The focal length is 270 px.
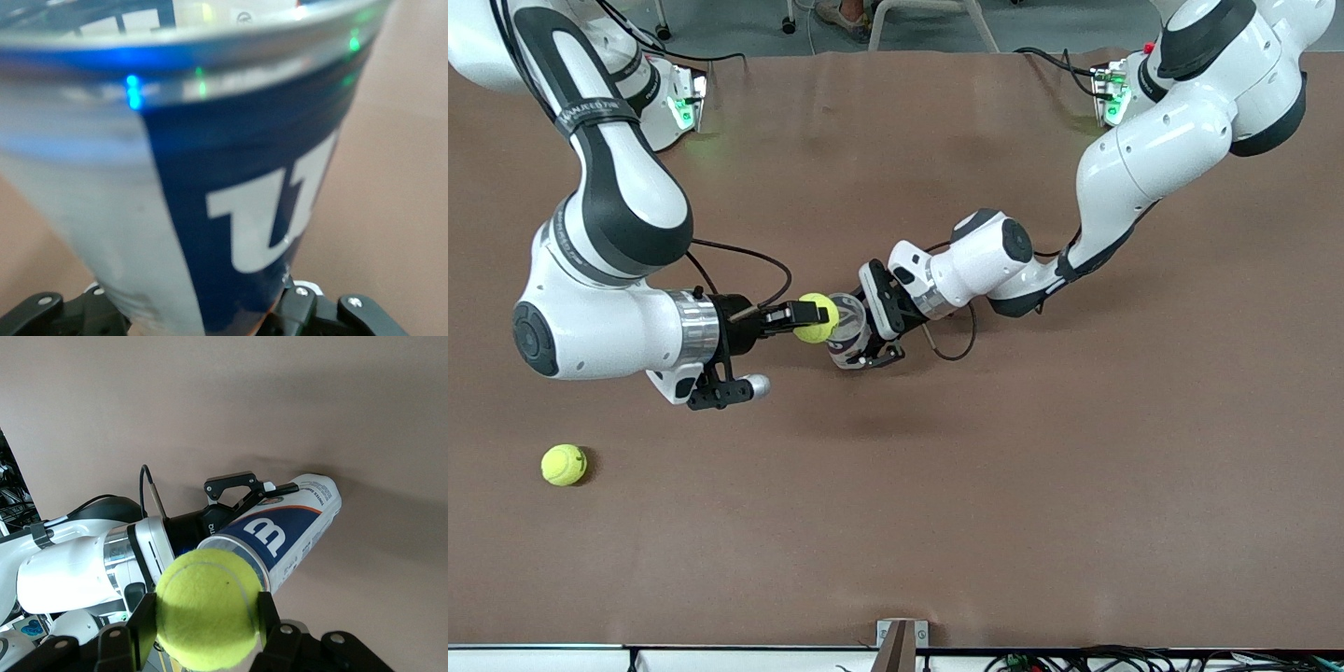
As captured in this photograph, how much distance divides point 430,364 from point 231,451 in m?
0.261

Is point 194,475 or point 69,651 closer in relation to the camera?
point 69,651

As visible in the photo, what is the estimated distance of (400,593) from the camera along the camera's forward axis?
0.361 m

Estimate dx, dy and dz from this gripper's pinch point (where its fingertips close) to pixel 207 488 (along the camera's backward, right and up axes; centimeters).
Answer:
(-13.6, -0.9, 7.8)

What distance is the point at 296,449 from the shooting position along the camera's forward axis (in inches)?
14.39

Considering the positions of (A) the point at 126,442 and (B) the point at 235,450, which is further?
(A) the point at 126,442

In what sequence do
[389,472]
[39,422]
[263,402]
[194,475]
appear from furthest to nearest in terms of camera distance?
[39,422]
[194,475]
[263,402]
[389,472]

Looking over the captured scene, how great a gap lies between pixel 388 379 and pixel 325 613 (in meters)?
0.357

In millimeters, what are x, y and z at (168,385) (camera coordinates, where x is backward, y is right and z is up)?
(-455, -97, 202)

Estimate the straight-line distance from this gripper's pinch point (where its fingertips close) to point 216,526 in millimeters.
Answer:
155

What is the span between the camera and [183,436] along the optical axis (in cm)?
48.2

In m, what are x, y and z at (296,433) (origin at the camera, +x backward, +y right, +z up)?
(-0.357, 0.094, 0.095)

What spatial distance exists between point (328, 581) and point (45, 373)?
818mm

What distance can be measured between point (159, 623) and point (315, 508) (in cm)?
20.1

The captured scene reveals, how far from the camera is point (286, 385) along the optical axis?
0.340 meters

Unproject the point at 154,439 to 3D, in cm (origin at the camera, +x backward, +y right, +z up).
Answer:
(-53.1, -14.0, 12.9)

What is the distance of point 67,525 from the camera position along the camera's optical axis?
380 millimetres

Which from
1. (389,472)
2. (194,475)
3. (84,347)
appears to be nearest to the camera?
(389,472)

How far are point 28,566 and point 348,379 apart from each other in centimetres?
44.2

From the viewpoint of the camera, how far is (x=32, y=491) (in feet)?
3.797

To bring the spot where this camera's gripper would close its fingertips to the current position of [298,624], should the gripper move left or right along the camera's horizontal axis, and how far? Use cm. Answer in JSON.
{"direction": "right", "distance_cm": 4.2}

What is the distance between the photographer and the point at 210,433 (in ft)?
1.453

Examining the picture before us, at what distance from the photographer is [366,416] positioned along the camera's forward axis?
30.2cm

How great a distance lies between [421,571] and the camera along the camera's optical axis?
1.098 ft

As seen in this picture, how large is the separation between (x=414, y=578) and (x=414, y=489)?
122mm

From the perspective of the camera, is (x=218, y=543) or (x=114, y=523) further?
(x=114, y=523)

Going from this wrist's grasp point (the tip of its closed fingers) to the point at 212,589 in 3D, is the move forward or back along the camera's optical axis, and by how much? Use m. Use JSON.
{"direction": "back", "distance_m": 0.021}
